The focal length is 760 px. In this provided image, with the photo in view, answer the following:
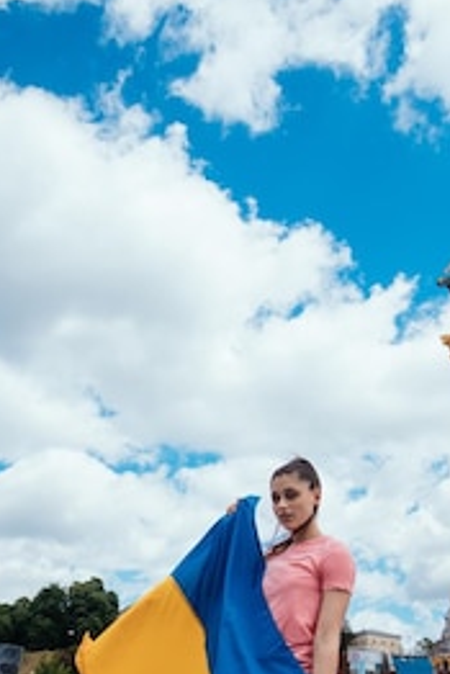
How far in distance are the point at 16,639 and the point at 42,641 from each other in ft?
12.3

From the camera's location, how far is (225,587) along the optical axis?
8.94 feet

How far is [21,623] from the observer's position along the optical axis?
73.7m

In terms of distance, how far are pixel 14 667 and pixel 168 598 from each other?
5033 cm

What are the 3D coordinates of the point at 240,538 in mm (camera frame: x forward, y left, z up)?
(2832, -59, -817)

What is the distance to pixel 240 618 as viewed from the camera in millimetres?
2589

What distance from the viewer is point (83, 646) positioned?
3066 millimetres

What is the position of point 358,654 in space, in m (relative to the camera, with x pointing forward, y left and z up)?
(46.24, -8.74, -21.32)

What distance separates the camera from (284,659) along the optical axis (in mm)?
2423

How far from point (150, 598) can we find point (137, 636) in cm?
17

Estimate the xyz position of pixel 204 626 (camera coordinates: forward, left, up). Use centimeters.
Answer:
(288, 8, -119)

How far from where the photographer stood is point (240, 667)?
2.44 meters

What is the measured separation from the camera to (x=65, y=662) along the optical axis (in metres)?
64.8

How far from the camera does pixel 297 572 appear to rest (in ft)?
8.42

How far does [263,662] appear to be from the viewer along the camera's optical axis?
2.44 metres
